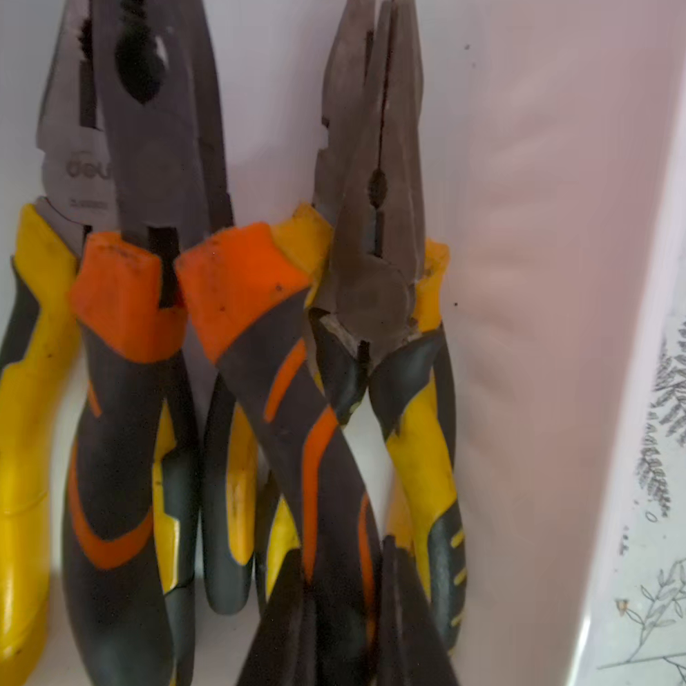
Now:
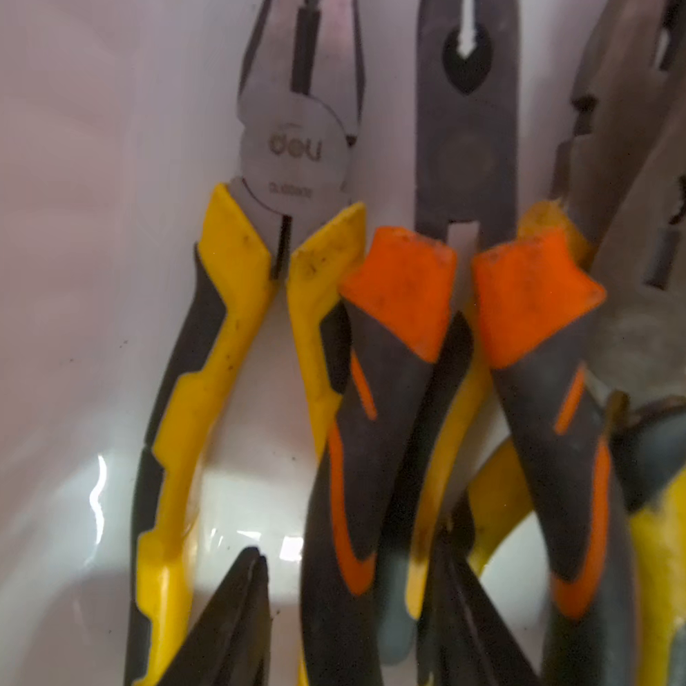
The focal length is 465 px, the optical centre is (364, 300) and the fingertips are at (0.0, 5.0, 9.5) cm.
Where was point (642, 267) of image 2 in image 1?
[365, 241]
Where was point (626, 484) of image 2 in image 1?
[379, 417]
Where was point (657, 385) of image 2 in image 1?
[389, 332]
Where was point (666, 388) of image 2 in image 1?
[395, 333]
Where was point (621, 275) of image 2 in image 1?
[350, 250]
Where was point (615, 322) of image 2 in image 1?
[352, 287]
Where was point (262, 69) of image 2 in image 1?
[55, 110]
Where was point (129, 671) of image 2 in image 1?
out of view
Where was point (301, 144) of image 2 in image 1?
[93, 166]
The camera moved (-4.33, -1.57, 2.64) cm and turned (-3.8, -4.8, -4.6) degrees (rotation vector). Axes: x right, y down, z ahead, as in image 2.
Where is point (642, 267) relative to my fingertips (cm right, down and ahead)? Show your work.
Match in image 1: (365, 241)
Lens distortion: small
With the camera's turn undone = (365, 241) rotated by (3.8, 4.8, 4.6) degrees = (410, 211)
Shift in x = 410 - 642 = -232 px
Pixels from centre = 410 - 364 = 46 px
Depth = (focal length · move right - pixels from centre · move ahead) / shift = (465 · (-4.33) - 46 · 2.64) / (-232) = (-2013.45 - 121.44) / (-232) = -2134.89 / (-232) = 9.2 cm
Right of the camera = (x - centre x) · depth / focal length = (642 - 364) · 9.2 / 465 = 5.5 cm
Down from the camera = (y - centre y) · depth / focal length = (267 - 300) · 9.2 / 465 = -0.7 cm
From the fingertips = (right, down, depth) - fingertips = (5.5, -0.7, 9.2) - (0.0, 5.0, 9.5) = (5.5, -5.7, -0.3) cm
Would the fingertips close on that exact spot? no
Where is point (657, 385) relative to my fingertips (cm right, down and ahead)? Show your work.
Match in image 1: (389, 332)
Lens distortion: small
With the camera's turn undone = (389, 332) rotated by (3.8, 4.8, 4.6) degrees = (427, 305)
Shift in x = 427 - 657 = -230 px
Pixels from centre = 427 - 364 = 63 px
Depth = (focal length · move right - pixels from centre · move ahead) / shift = (465 · (-4.33) - 63 · 2.64) / (-230) = (-2013.45 - 166.32) / (-230) = -2179.77 / (-230) = 9.5 cm
Right of the camera = (x - centre x) · depth / focal length = (657 - 364) · 9.5 / 465 = 6.0 cm
Down from the camera = (y - centre y) · depth / focal length = (385 - 300) · 9.5 / 465 = 1.7 cm
From the fingertips = (right, down, depth) - fingertips = (6.0, 1.7, 9.5) - (0.0, 5.0, 9.5) = (6.0, -3.3, 0.0) cm
Would the fingertips close on that exact spot? no
